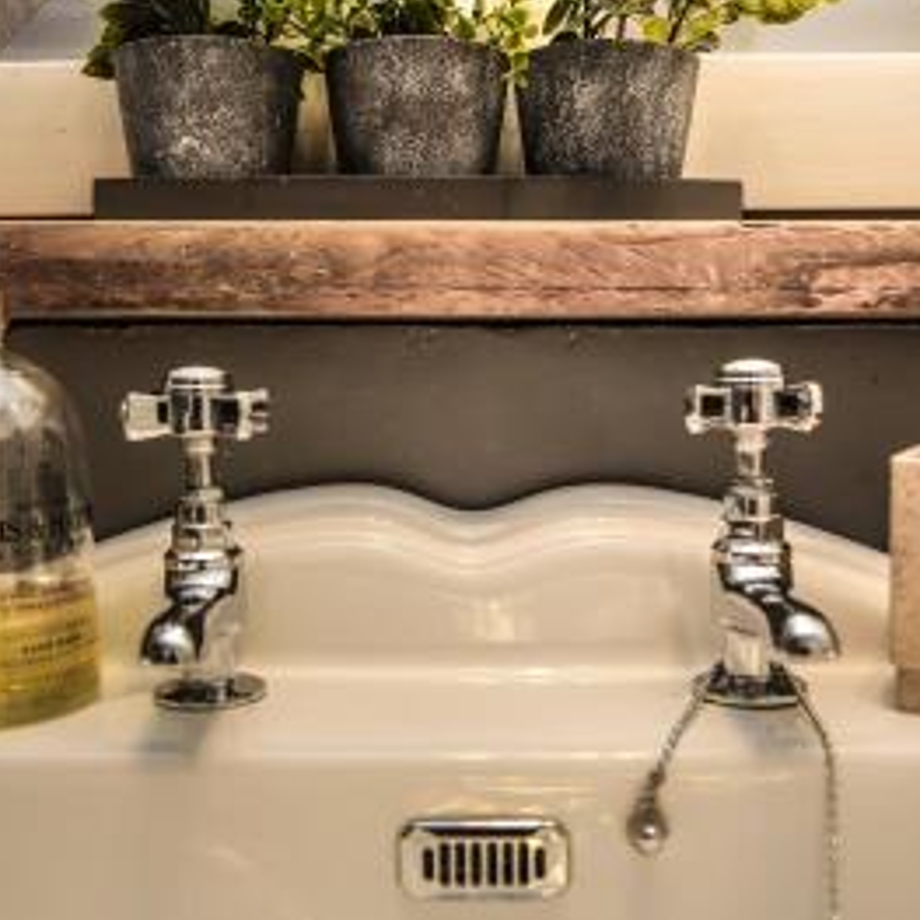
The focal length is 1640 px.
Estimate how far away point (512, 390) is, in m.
0.803
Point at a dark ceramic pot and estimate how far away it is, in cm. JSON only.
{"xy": [208, 106], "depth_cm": 75.5}
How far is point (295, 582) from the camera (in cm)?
75.7
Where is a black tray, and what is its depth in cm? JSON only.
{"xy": [418, 197], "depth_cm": 75.4}
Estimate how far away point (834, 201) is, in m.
0.814
